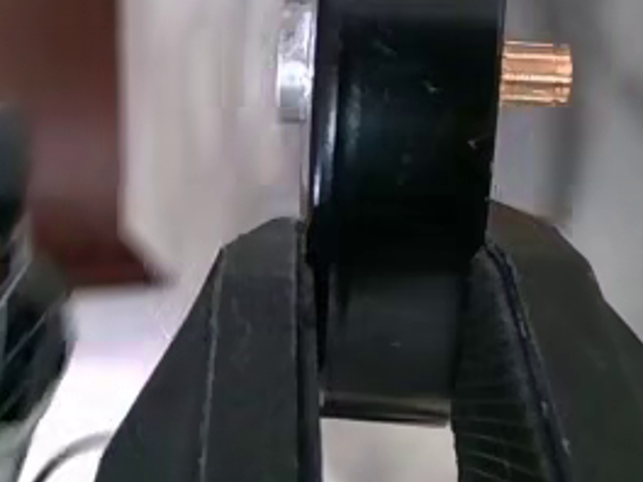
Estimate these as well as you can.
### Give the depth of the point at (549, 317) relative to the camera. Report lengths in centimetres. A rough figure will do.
Around 7 cm

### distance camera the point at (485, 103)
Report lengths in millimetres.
Around 79 mm

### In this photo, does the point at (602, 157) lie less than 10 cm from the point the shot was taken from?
Nope

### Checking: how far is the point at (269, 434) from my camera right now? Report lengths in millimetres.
Around 66 mm

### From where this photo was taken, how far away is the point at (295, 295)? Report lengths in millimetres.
Around 79 mm

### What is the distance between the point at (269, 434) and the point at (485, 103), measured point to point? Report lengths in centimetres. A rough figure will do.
Around 3 cm

